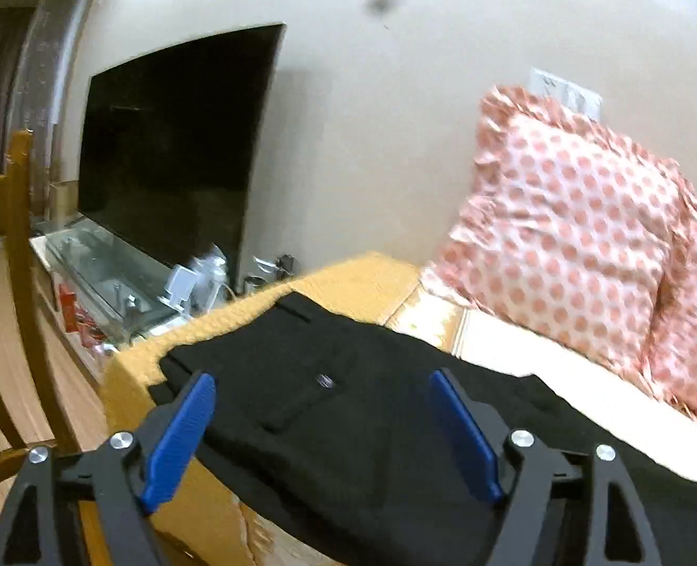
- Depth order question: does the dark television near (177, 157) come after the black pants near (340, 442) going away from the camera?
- yes
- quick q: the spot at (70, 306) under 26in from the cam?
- no
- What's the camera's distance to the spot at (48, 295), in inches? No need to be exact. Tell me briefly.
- The spot at (48, 295) sits 43in from the camera.
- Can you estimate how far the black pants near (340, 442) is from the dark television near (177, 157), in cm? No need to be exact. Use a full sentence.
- In the real scene, the dark television near (177, 157) and the black pants near (340, 442) are separated by 85cm, point to point.
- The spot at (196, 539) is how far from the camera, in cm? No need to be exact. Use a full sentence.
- The range from the camera to the spot at (196, 539) is 27cm.
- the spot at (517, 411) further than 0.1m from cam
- yes
